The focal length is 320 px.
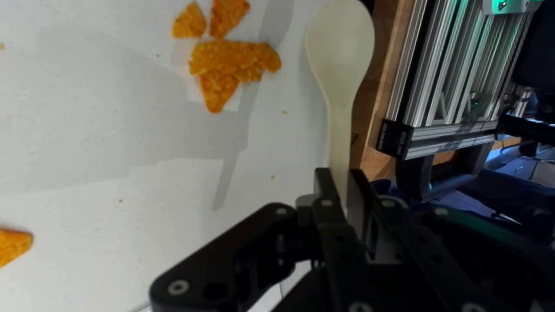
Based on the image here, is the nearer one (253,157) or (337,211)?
(337,211)

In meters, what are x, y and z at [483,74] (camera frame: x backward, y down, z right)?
(-0.409, -0.107, 0.262)

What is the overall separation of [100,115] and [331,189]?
0.347 ft

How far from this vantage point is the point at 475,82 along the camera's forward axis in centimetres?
40.1

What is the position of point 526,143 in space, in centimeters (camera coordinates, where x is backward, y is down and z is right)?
(-73.4, -3.2, 56.9)

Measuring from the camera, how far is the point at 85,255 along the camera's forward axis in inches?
6.01

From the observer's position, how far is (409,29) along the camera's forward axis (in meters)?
0.321

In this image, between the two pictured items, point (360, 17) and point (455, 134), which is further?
point (455, 134)

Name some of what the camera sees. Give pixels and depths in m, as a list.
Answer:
- worktop (86, 129): 0.135 m

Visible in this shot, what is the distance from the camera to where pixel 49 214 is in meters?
0.137

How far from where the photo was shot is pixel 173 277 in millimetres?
87

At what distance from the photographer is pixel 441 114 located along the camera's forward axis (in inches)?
14.49

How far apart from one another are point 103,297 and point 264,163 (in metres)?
0.114

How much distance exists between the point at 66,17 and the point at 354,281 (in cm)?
13.5

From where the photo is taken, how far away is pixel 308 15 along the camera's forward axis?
7.43 inches

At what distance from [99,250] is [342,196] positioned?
0.125 m

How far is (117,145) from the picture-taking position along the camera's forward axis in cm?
14.5

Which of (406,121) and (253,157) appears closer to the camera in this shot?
(253,157)
